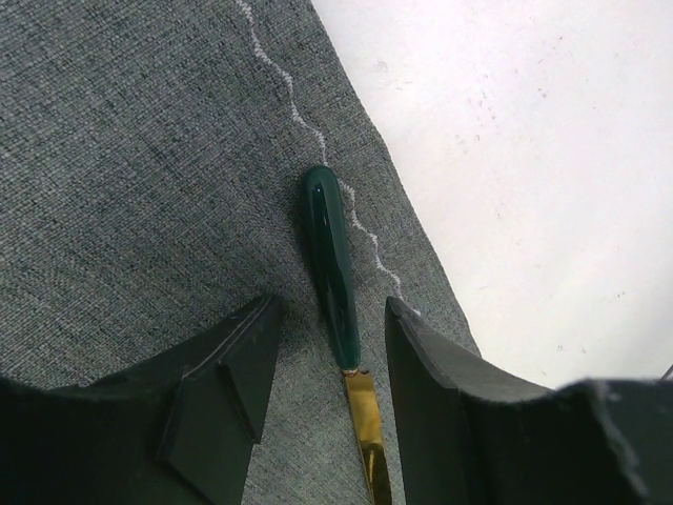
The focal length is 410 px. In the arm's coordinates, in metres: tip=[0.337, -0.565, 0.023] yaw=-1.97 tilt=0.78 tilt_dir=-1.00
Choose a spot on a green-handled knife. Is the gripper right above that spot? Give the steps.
Green-handled knife: at (328, 242)
Where the gripper would land: (328, 301)
Error right in the picture ≈ -0.002 m
Error up in the picture ≈ 0.023 m
Picture right, in the arm's axes = (cos(yaw), sin(yaw)) = (cos(-1.97), sin(-1.97)) = (-0.389, -0.921)
Picture up, in the arm's axes = (-sin(yaw), cos(yaw)) = (0.921, -0.389)
Move = error right × picture right + error up × picture up = -0.002 × (-0.389, -0.921) + 0.023 × (0.921, -0.389) = (0.022, -0.007) m
Goal = tip + move = (0.337, -0.565) + (0.022, -0.007) = (0.359, -0.572) m
Distance to move = √(0.022² + (-0.007)²) = 0.023 m
Lined up (within 0.02 m)? 0.023 ≥ 0.02, so no
